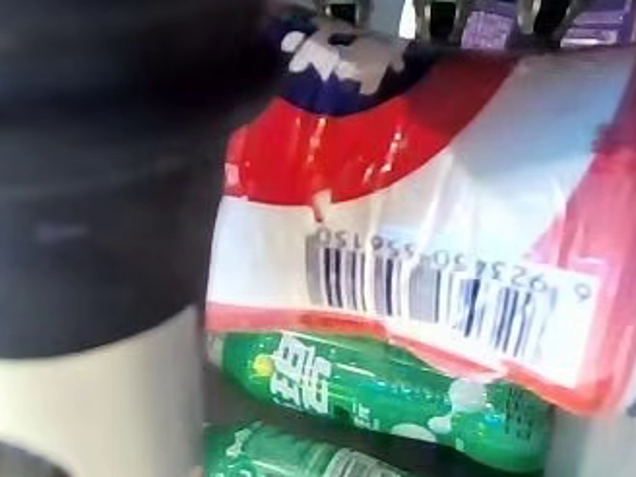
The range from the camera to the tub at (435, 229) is 0.089 meters.
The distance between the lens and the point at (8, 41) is 0.049 meters.
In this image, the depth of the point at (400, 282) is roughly 0.094 meters.
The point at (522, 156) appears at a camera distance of 0.085 meters.
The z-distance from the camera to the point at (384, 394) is 0.281 meters.
